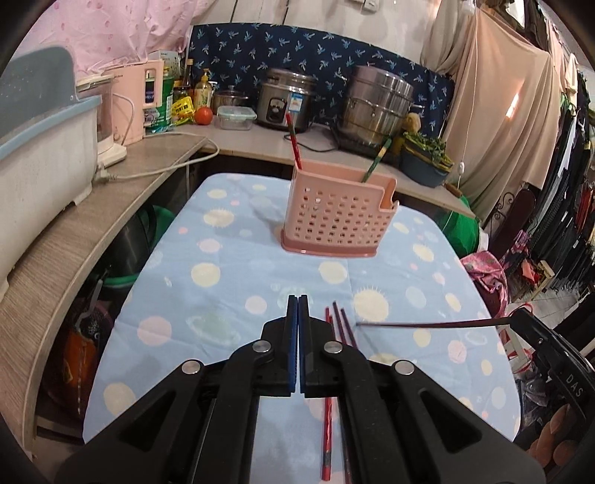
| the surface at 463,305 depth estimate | 0.37 metres |
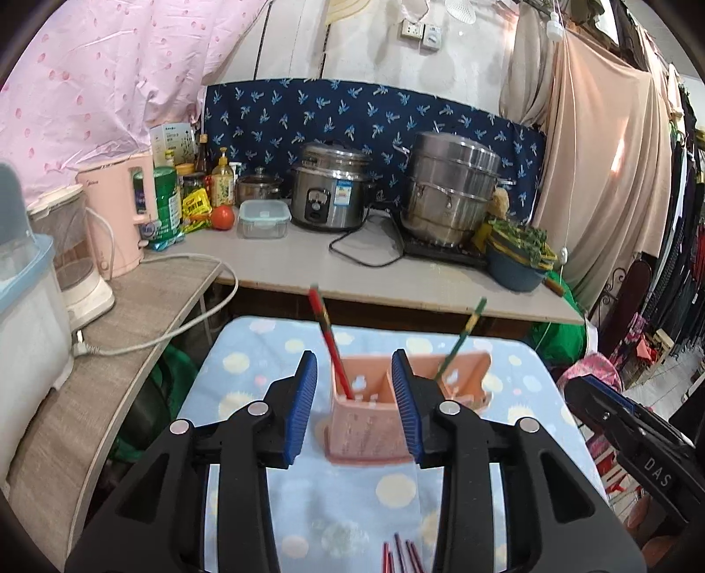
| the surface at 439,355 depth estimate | 0.28 metres |
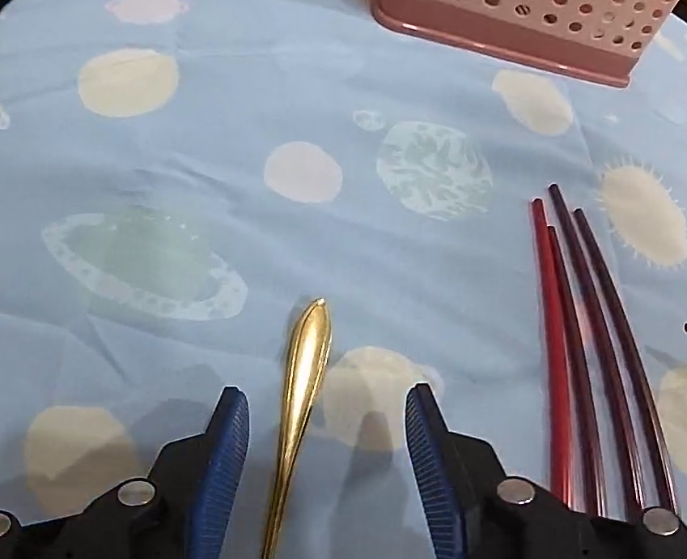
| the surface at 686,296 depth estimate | 0.20 metres |
